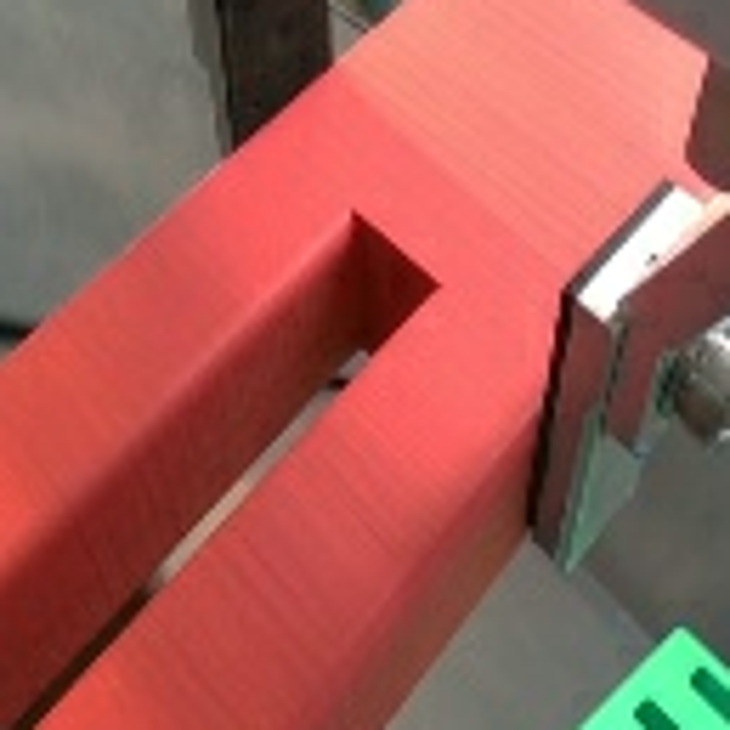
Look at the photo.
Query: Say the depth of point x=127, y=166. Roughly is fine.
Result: About 46 cm.
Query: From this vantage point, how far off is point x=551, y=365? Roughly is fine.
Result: About 12 cm.
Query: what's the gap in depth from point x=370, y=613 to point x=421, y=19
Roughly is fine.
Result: About 6 cm.
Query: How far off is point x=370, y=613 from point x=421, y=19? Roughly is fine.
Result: About 9 cm.
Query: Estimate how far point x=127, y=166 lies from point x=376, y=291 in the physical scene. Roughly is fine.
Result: About 34 cm.
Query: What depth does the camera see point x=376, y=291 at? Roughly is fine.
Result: About 15 cm.
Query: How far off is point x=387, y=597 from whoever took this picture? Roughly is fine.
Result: About 11 cm.
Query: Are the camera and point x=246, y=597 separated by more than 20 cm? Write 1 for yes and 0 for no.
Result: 0
